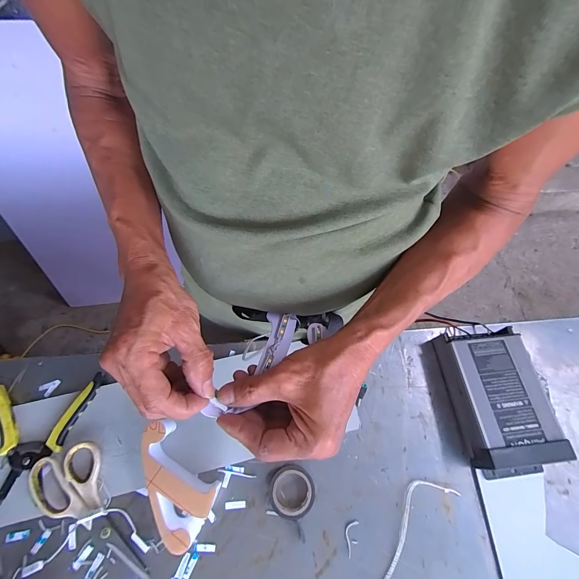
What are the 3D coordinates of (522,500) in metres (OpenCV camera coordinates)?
(0.301, 0.274, 0.392)

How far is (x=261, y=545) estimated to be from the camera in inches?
14.48

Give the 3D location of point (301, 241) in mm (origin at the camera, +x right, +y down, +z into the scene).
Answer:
(10, -40, 253)

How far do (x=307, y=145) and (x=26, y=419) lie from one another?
1.641ft

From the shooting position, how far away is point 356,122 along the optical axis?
181 mm

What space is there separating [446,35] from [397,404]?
42.5 centimetres

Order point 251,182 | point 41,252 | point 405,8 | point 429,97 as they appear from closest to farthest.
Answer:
point 405,8, point 429,97, point 251,182, point 41,252

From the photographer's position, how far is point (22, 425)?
1.323 ft

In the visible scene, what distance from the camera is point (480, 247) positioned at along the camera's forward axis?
11.14 inches

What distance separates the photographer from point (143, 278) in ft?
0.833

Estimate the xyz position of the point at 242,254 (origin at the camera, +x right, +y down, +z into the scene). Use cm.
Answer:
(-4.2, -3.1, 26.8)

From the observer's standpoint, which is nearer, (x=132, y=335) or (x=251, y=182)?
(x=132, y=335)

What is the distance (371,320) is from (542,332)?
0.415 metres

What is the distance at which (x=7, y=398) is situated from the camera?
16.19 inches

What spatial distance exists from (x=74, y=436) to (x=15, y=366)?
14.3cm

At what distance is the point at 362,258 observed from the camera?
0.272 metres

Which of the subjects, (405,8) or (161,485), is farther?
(161,485)

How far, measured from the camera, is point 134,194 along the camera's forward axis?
29.3 cm

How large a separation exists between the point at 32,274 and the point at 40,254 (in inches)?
14.20

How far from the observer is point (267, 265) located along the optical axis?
0.267 m

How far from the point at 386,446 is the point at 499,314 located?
1.246 m

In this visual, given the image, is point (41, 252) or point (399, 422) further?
point (41, 252)

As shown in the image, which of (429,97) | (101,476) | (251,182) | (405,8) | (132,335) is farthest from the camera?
(101,476)
